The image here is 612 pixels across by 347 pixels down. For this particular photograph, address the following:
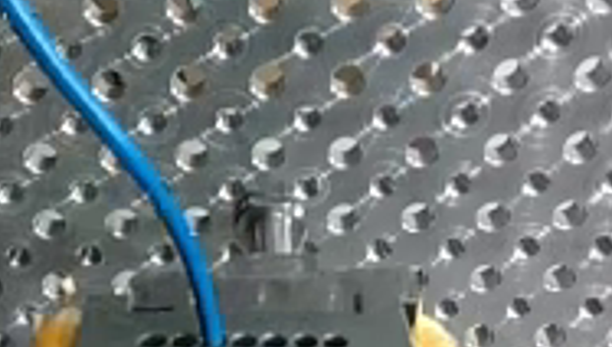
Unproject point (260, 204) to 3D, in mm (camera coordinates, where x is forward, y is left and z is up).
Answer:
(260, 12, -8)

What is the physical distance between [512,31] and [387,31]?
30 mm

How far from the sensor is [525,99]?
0.256 meters

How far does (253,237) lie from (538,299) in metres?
0.085

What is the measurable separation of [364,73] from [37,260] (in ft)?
0.342

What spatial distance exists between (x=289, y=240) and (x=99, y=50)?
0.070 m

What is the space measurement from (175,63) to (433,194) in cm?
7.8

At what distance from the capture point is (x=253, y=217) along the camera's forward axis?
0.262m

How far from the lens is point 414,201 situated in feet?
0.879

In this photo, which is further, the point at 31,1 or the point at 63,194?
the point at 63,194

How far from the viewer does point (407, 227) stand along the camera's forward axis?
0.273m

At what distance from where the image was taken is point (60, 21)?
0.786 ft

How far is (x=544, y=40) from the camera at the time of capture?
24.9 centimetres

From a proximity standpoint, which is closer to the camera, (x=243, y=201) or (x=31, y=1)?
(x=31, y=1)

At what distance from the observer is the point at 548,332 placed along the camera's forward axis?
29.5 cm

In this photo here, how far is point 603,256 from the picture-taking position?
280mm

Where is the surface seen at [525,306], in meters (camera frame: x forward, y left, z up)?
(0.287, -0.063, -0.038)

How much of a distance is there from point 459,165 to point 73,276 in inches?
4.36

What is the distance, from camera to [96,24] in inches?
9.48

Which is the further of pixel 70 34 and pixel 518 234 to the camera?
pixel 518 234

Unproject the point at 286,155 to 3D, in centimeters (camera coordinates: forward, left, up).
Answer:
(26.0, 0.5, 0.5)
